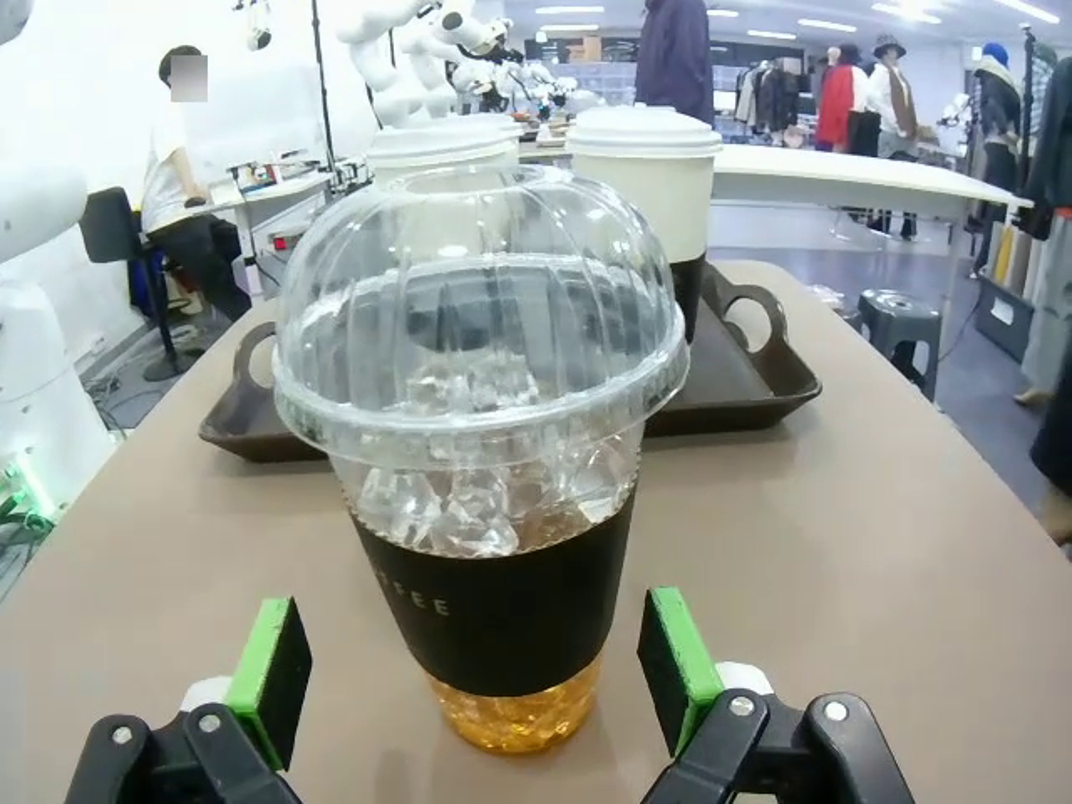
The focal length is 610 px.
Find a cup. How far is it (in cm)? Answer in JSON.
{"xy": [478, 364], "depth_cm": 9.9}
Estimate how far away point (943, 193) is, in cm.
141.3
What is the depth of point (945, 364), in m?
2.252
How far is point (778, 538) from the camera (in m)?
0.270
